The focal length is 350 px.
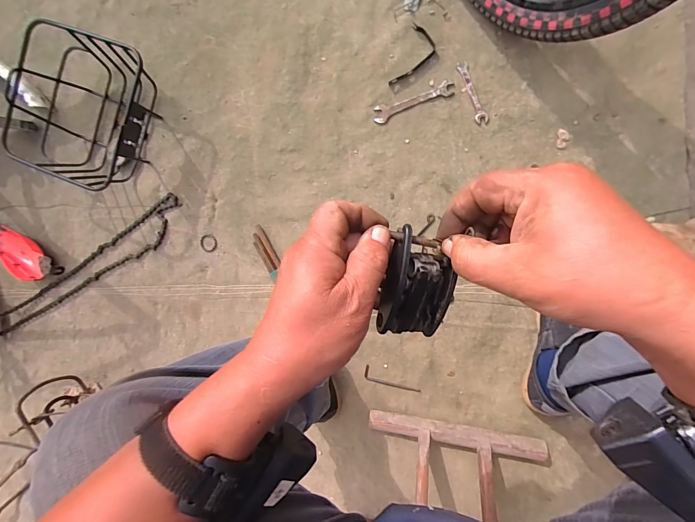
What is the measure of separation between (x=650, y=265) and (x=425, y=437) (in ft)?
1.930

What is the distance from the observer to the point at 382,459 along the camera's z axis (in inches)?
27.43

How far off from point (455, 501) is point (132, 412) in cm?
64.0

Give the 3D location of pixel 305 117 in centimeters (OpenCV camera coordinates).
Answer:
(-8.3, -27.9, 68.0)

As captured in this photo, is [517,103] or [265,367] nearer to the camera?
[265,367]

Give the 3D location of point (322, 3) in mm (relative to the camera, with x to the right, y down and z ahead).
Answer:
(-48, -482, 656)

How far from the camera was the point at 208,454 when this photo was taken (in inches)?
7.89

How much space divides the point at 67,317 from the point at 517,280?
0.926 metres

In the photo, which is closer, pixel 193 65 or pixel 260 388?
pixel 260 388

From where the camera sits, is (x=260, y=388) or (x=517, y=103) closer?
(x=260, y=388)

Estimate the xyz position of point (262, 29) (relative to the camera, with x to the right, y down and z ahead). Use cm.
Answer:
(-16.3, -44.0, 66.6)

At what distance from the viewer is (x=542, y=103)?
626 millimetres

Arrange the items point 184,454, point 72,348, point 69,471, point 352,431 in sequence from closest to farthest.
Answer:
point 184,454 → point 69,471 → point 352,431 → point 72,348

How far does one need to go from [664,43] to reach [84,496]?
0.938 m

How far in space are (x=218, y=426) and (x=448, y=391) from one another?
0.568m

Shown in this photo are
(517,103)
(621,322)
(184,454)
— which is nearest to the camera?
(621,322)

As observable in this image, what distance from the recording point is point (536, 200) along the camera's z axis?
0.605 feet

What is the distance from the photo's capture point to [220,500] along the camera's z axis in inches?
7.92

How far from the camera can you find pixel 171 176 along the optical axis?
70.9 cm

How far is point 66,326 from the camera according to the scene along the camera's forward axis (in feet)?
2.514

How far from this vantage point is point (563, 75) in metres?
0.619

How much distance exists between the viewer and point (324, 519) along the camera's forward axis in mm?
337

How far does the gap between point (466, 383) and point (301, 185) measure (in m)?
0.502
